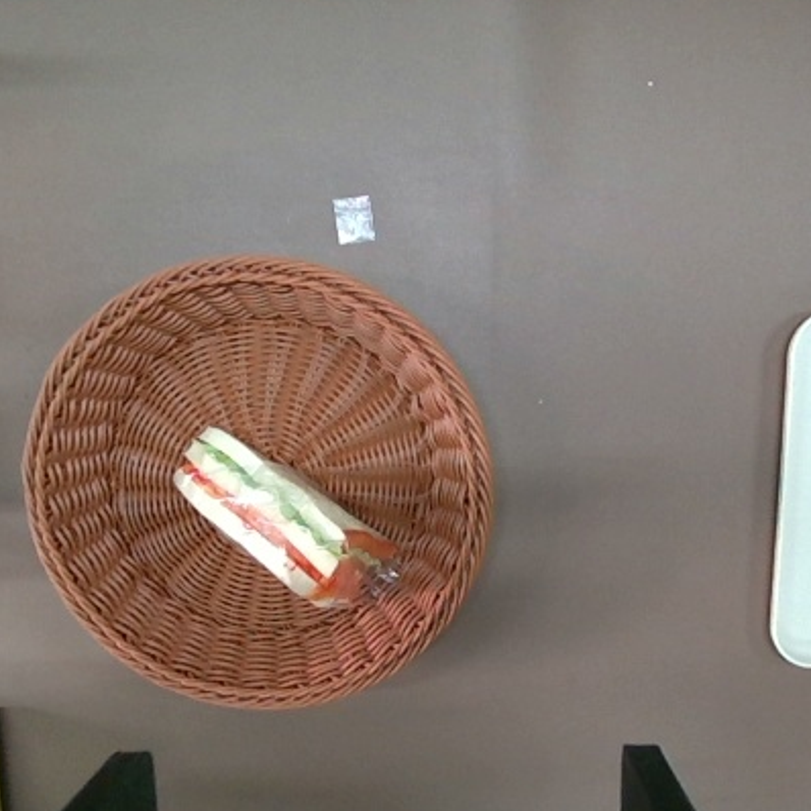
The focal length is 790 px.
Operator: Real-world size check: is the reddish-brown wicker basket @ (109,408) or the triangular wrapped sandwich larger?
Robot: the reddish-brown wicker basket
Operator: Given that the reddish-brown wicker basket @ (109,408) won't move, must the triangular wrapped sandwich go left or right to reach it?
Robot: left
